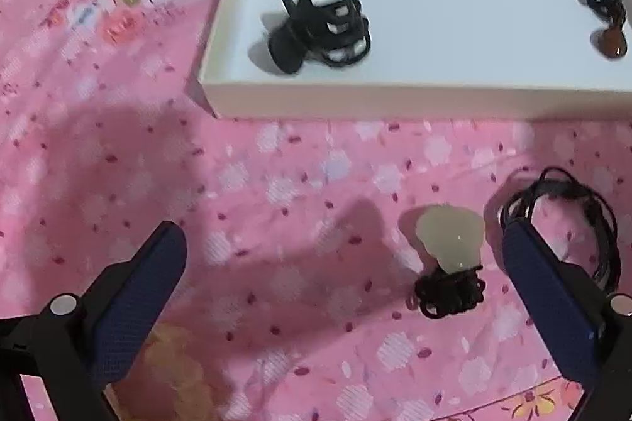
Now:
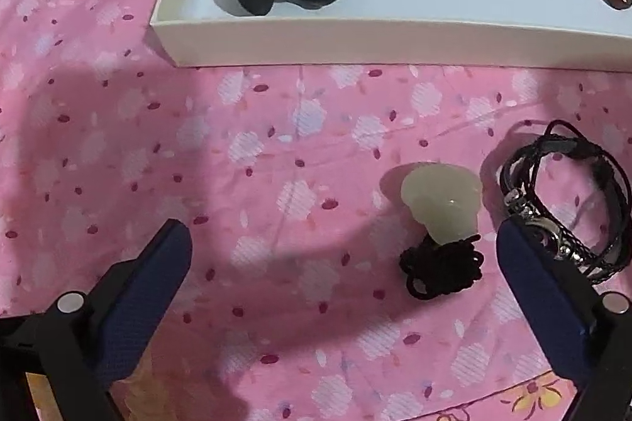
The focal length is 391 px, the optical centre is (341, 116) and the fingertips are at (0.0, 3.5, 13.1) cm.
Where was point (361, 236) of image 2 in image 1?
[382, 267]
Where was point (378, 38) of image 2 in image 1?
[396, 97]
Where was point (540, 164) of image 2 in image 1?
[535, 205]
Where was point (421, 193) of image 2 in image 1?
[432, 230]
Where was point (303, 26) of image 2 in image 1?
[331, 88]
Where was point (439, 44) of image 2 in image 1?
[449, 101]
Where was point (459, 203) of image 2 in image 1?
[465, 238]
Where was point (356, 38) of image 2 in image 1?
[377, 97]
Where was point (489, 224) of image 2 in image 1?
[491, 256]
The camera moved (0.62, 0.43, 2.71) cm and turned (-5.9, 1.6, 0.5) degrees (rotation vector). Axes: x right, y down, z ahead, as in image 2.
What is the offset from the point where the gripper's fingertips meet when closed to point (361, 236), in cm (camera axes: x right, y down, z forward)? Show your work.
Match in image 1: (382, 267)
Lens distortion: too large to triangulate
Depth by eye ≈ 14.0 cm
Right of the camera ≈ 0.8 cm
Down from the camera ≈ 4.5 cm
From the fingertips = (right, down, depth) - fingertips = (0.8, 4.5, 14.0) - (0.0, 3.5, 13.1) = (0.8, 1.0, 0.9) cm
Is that point where the fingertips would close? maybe
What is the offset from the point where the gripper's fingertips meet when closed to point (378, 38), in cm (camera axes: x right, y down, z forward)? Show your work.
Match in image 1: (396, 97)
Lens distortion: too large to triangulate
Depth by eye ≈ 15.7 cm
Right of the camera = (x - centre x) * depth / focal length = (378 - 341) * 15.7 / 391 = 1.5 cm
Down from the camera = (y - centre y) * depth / focal length = (38 - 116) * 15.7 / 391 = -3.1 cm
From the fingertips = (right, down, depth) - fingertips = (1.5, -3.1, 15.7) - (0.0, 3.5, 13.1) = (1.5, -6.6, 2.6) cm
Is that point where the fingertips would close? no
